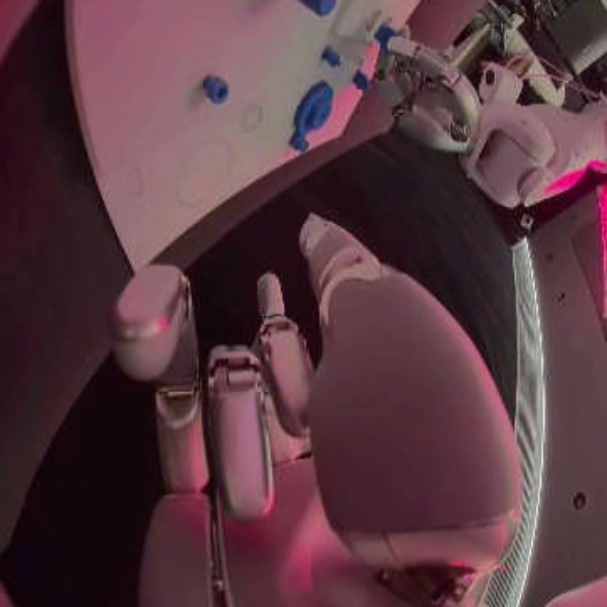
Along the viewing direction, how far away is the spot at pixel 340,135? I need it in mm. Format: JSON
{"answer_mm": 412}
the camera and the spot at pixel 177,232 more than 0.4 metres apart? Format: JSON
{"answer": false}
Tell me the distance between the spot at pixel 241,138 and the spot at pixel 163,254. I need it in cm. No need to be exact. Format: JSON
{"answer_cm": 13}
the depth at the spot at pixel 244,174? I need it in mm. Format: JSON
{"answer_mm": 254}
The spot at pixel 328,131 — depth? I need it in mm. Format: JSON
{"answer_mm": 352}
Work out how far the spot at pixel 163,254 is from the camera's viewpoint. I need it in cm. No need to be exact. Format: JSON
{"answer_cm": 23}
